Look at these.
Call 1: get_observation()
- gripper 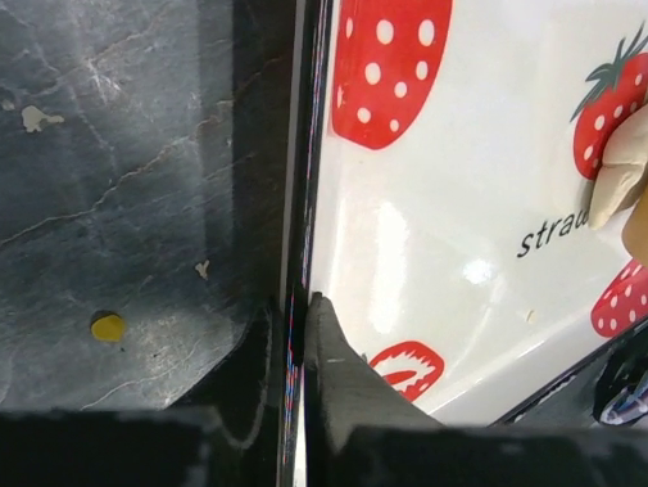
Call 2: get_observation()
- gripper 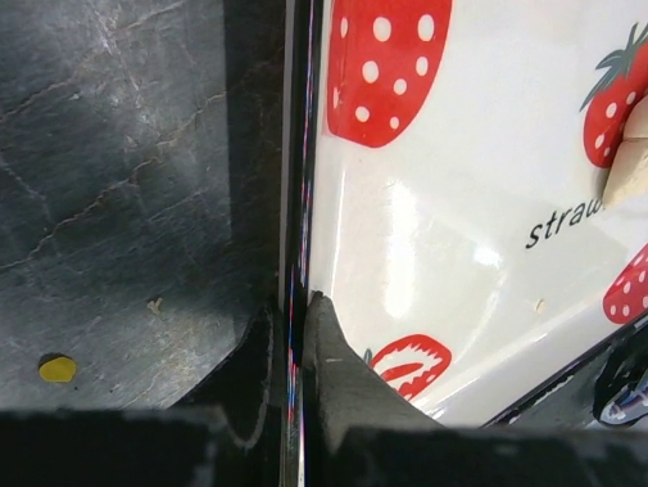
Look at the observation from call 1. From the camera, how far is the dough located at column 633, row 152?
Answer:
22.0 cm
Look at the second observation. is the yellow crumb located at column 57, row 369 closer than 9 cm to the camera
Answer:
no
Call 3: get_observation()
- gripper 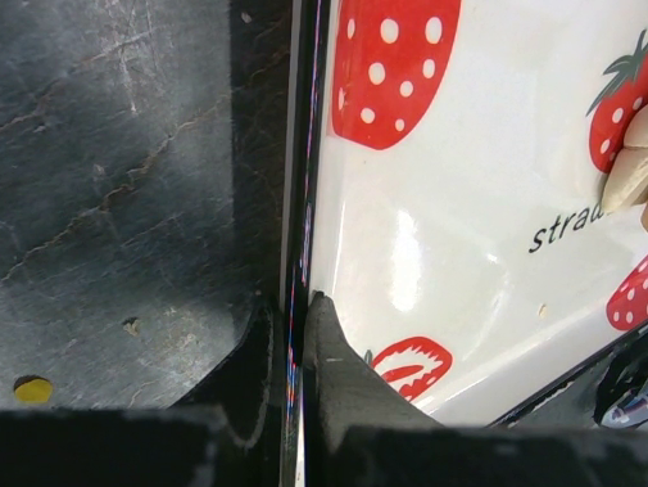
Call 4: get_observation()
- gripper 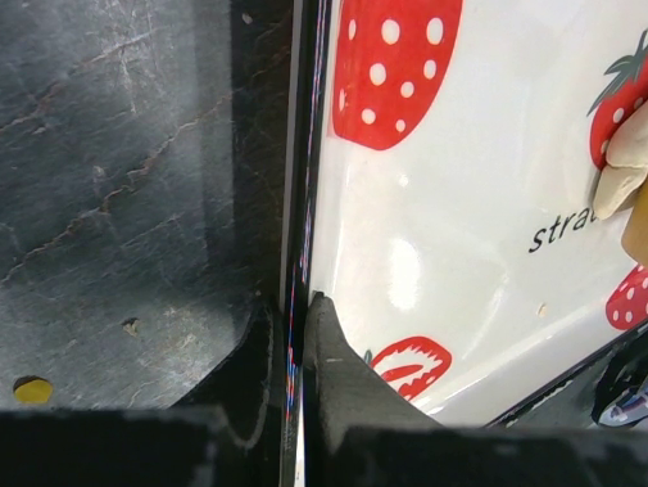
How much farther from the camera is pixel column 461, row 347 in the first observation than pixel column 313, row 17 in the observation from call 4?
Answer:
13.6 cm
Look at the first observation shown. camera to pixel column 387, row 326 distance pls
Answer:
19.2 cm
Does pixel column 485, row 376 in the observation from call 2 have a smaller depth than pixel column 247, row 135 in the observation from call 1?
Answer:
no
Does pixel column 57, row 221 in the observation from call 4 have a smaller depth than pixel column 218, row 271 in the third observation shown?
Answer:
yes
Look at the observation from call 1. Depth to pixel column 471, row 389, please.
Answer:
27.0 cm
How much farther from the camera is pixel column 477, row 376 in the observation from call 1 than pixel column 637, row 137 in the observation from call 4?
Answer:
5.5 cm
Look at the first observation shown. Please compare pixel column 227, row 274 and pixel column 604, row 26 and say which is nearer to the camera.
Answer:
pixel column 227, row 274
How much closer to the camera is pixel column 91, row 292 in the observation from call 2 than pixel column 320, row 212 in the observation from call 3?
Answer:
2.3 cm
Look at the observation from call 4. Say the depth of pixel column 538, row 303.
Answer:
26.1 cm
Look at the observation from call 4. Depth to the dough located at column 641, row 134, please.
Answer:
21.0 cm
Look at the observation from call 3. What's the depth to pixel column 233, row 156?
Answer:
11.8 cm
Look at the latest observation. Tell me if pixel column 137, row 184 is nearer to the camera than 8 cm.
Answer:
no
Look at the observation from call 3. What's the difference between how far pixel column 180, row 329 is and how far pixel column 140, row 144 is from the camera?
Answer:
3.3 cm
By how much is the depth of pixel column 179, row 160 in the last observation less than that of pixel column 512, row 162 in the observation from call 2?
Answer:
7.6 cm
